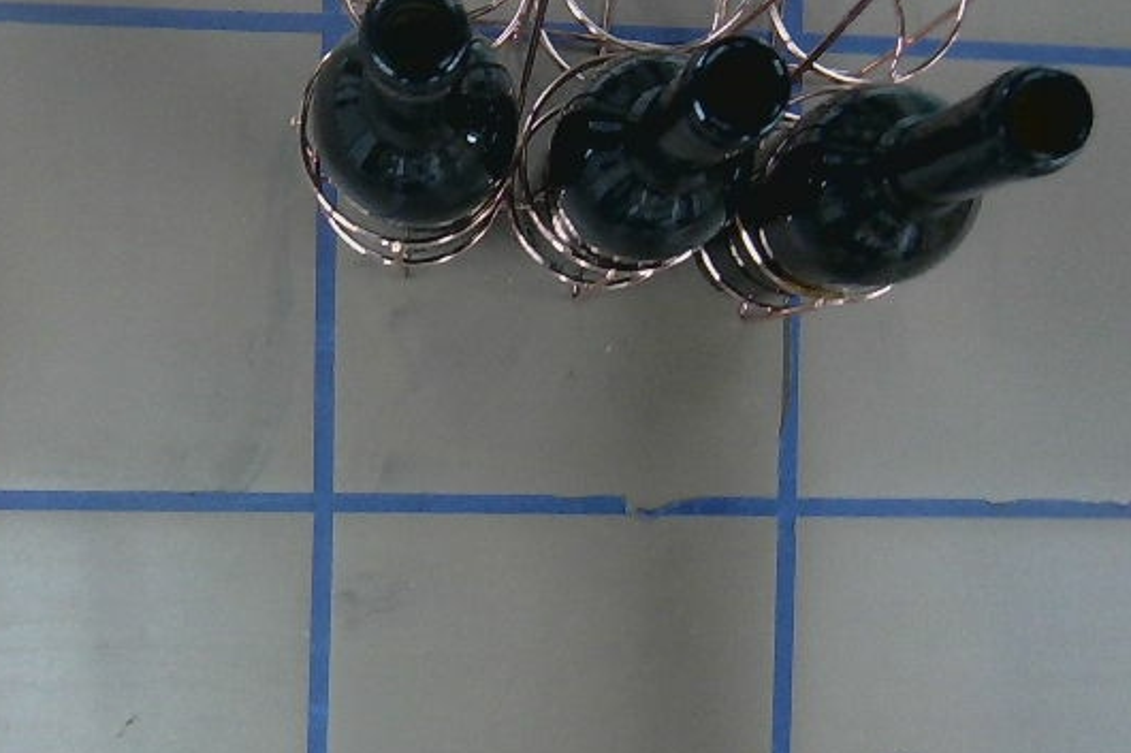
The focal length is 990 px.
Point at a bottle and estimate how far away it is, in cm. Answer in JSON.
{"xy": [425, 161], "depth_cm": 32.6}
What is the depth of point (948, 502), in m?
0.516
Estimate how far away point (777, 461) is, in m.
0.510
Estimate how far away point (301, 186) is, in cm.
49.2
